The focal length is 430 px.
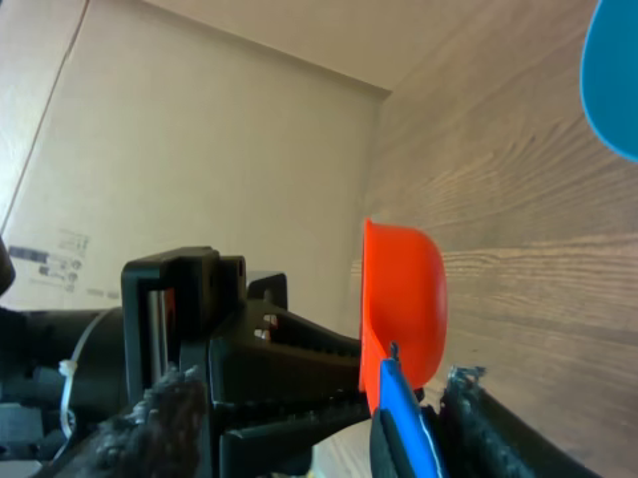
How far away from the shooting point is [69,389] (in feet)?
0.47

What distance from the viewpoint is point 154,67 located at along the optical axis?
85.3 cm

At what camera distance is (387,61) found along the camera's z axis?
82.5 centimetres

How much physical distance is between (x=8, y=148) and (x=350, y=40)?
2.127ft

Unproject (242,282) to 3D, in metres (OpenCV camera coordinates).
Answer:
(-0.033, 0.019, 0.191)

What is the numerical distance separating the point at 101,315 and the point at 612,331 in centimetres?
34.1

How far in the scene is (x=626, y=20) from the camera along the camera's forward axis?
25.4 centimetres

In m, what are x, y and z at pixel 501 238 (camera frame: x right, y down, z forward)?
(0.199, -0.001, 0.466)

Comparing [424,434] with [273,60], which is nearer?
[424,434]

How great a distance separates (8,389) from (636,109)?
336mm

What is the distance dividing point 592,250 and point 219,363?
1.096 feet

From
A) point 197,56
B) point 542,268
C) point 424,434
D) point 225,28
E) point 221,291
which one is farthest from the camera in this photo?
point 197,56

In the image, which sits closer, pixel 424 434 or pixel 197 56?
pixel 424 434

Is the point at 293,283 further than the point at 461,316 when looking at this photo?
Yes

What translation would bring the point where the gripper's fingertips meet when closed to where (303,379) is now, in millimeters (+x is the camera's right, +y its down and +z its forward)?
(-6, 13, 51)

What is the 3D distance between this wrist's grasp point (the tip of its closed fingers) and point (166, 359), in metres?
0.07

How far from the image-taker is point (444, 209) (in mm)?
606

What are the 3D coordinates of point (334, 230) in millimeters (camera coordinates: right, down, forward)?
(35, -19, 965)

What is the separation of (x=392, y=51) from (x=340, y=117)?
8.11 inches

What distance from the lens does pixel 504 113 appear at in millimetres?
511

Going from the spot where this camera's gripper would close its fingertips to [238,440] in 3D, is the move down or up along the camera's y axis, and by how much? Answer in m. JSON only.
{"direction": "down", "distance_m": 0.030}

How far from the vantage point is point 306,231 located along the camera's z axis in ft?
3.10

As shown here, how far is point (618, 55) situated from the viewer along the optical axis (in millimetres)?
258

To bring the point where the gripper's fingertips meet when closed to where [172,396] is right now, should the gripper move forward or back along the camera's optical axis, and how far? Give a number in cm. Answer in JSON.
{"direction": "back", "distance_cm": 1.7}

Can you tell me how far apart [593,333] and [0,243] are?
1.249 ft

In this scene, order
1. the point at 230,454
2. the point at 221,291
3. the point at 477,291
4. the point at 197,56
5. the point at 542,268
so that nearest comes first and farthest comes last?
the point at 230,454 → the point at 221,291 → the point at 542,268 → the point at 477,291 → the point at 197,56

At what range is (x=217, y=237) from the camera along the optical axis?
0.89 metres
